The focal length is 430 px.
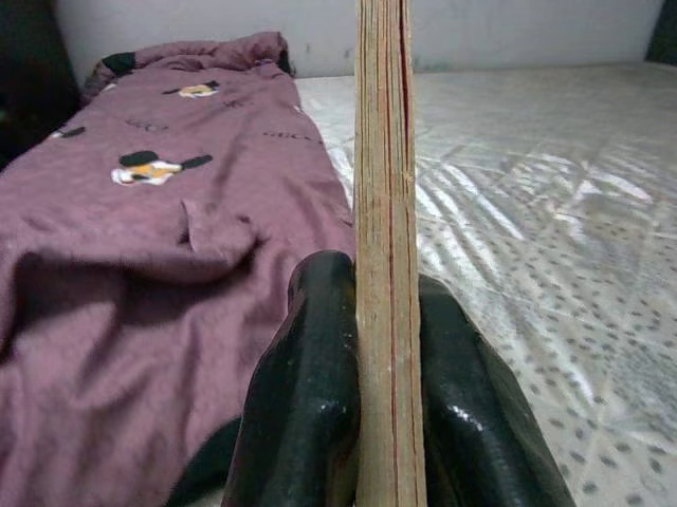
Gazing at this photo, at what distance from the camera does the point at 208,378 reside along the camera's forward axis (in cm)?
23.3

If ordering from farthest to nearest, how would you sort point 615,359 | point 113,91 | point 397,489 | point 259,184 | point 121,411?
point 113,91 → point 259,184 → point 615,359 → point 121,411 → point 397,489

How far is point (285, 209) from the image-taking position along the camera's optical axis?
1.473 feet

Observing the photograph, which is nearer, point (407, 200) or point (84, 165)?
point (407, 200)

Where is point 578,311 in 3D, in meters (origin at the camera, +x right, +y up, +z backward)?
(0.196, -0.049, -0.353)

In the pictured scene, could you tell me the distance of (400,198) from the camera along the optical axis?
2.87 inches

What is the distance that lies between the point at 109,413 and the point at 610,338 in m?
0.34

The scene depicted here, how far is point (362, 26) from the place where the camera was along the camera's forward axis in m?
0.09

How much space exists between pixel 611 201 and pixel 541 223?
12.6 cm

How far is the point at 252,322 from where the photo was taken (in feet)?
0.87

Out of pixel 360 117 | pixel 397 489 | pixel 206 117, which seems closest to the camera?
pixel 397 489

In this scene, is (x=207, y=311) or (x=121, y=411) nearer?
(x=121, y=411)

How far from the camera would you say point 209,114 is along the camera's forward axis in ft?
2.69

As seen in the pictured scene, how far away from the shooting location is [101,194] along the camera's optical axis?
0.53 m

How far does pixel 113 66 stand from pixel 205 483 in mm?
1217

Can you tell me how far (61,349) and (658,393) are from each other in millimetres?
356

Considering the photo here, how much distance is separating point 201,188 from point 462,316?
483 millimetres

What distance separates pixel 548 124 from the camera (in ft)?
2.72

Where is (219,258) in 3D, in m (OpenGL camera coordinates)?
(-0.074, -0.004, -0.263)

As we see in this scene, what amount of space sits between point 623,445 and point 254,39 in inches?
47.25

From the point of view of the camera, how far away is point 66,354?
214 mm

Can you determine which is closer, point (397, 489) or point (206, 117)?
point (397, 489)

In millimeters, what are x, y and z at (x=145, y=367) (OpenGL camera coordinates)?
(-102, -60, -223)
